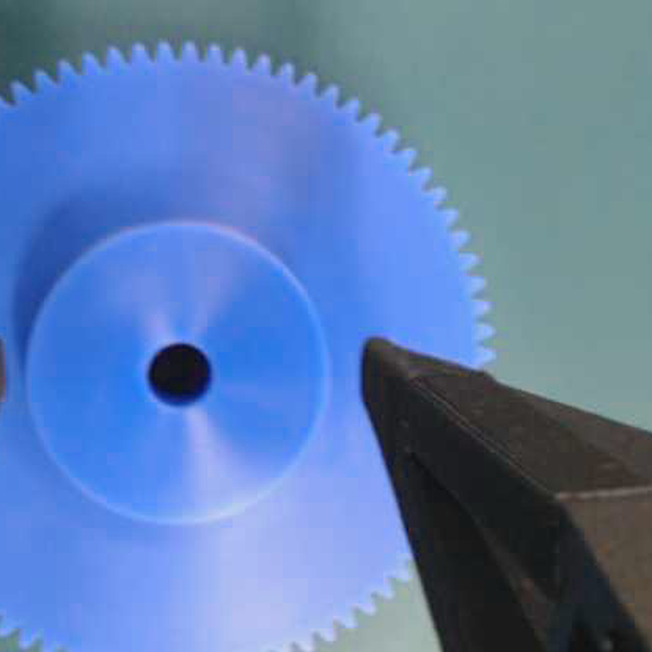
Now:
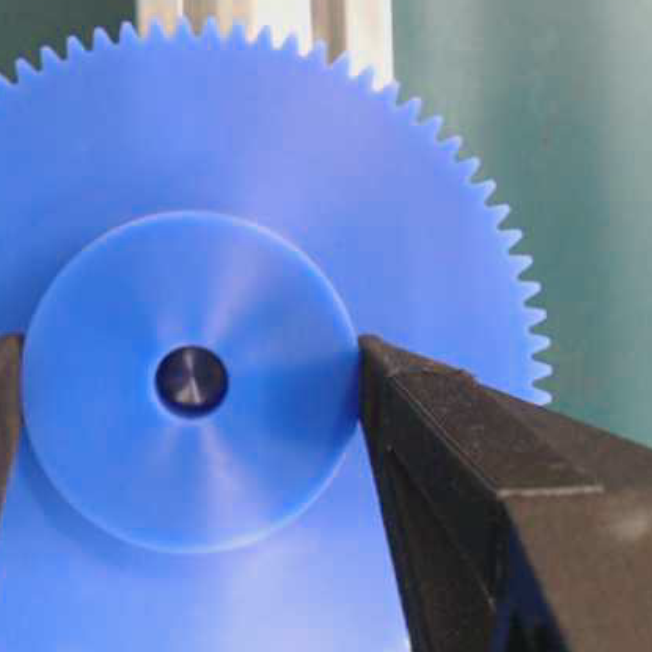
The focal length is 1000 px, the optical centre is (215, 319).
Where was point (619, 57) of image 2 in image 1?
out of view
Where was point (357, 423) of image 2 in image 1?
moved
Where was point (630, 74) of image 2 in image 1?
out of view
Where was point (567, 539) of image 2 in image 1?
on the gripper
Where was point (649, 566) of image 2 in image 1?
on the gripper
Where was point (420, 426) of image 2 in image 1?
on the gripper
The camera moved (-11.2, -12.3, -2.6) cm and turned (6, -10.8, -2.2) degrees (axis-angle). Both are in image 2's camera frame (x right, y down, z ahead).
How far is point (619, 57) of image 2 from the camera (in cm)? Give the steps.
Same point in image 1: out of view, so can't triangulate
Depth by eye: about 22.7 cm
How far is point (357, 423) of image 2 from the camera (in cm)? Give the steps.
Same point in image 1: it moved, so can't triangulate
Depth by eye: about 15.9 cm
